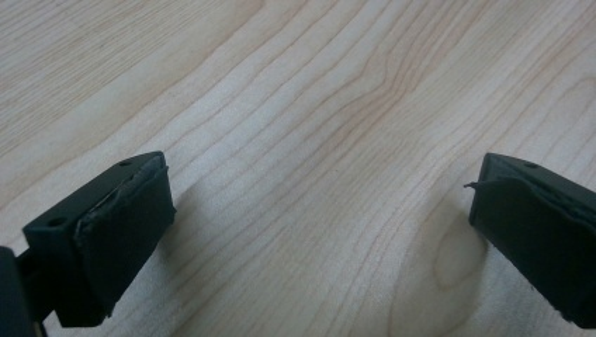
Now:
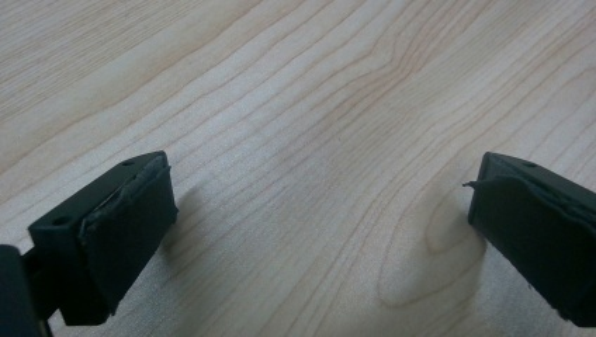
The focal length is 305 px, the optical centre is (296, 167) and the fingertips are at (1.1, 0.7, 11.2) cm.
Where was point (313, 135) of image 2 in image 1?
[309, 165]
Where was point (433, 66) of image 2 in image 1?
[427, 85]
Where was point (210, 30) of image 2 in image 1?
[192, 58]
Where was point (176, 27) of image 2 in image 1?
[156, 57]
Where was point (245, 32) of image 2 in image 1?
[229, 59]
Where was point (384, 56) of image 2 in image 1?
[376, 77]
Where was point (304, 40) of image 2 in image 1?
[292, 63]
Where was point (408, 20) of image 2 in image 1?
[398, 36]
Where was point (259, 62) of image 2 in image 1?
[246, 91]
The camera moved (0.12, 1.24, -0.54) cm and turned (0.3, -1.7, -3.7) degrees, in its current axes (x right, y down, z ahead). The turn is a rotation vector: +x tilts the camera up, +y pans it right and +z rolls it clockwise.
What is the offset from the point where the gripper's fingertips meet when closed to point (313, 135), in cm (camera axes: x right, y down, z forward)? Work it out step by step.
Match in image 1: (309, 165)
Lens distortion: small
Corrected for the turn = (309, 165) rotated by (-0.3, 1.7, 3.7) degrees = (318, 168)
Parallax in y = 168 - 135 = 33 px
Pixels from centre = 168 - 167 = 1 px
Depth = (focal length * move down - pixels from centre * move ahead) / parallax = (305 * 1.24 - 1 * (-0.54)) / 33 = (378.2 - (-0.54)) / 33 = 378.74 / 33 = 11.5 cm
Right of the camera = (x - centre x) * depth / focal length = (313 - 296) * 11.5 / 305 = 0.6 cm
Down from the camera = (y - centre y) * depth / focal length = (135 - 167) * 11.5 / 305 = -1.2 cm
Offset = (right, down, depth) - fingertips = (0.6, -1.2, 11.5) - (1.1, 0.7, 11.2) = (-0.5, -1.9, 0.3) cm
Is that point where the fingertips would close? maybe
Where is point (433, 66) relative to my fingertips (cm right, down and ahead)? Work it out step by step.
Match in image 1: (427, 85)
Lens distortion: small
Corrected for the turn = (427, 85) rotated by (-0.3, 1.7, 3.7) degrees = (443, 95)
Parallax in y = 95 - 66 = 29 px
Pixels from centre = 95 - 167 = -72 px
Depth = (focal length * move down - pixels from centre * move ahead) / parallax = (305 * 1.24 - (-72) * (-0.54)) / 29 = (378.2 - 38.88) / 29 = 339.32 / 29 = 11.7 cm
Right of the camera = (x - centre x) * depth / focal length = (433 - 296) * 11.7 / 305 = 5.3 cm
Down from the camera = (y - centre y) * depth / focal length = (66 - 167) * 11.7 / 305 = -3.9 cm
Offset = (right, down, depth) - fingertips = (5.3, -3.9, 11.7) - (1.1, 0.7, 11.2) = (4.2, -4.6, 0.5) cm
Is that point where the fingertips would close? no
